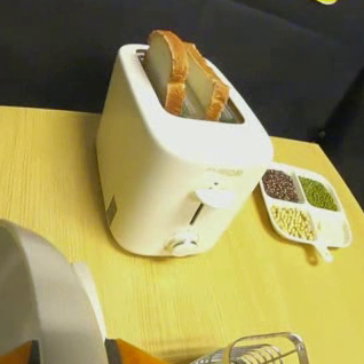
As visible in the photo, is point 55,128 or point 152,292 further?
point 55,128

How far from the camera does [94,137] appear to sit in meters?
0.481

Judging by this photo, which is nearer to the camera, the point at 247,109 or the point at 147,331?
the point at 147,331

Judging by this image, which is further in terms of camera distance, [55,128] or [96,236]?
[55,128]

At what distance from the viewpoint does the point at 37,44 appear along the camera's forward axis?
48.9cm

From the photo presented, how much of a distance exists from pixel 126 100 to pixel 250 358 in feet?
0.946

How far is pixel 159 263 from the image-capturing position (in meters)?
0.373

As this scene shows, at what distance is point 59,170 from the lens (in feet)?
1.371

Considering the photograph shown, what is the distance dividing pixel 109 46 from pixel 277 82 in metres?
0.373

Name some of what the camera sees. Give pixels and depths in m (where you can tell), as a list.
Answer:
- bench (22, 171): 0.397 m
- plate (22, 319)

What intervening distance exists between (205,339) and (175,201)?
15.3 cm

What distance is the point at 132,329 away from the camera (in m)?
0.307

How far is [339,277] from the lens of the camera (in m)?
0.457

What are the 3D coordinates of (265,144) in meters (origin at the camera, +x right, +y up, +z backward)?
(0.074, 0.037, -0.325)

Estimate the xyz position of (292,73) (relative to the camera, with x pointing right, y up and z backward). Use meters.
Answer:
(0.245, 0.256, -0.743)

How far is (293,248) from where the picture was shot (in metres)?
0.463

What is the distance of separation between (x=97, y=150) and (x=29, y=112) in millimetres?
134

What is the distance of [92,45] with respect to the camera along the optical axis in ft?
1.733
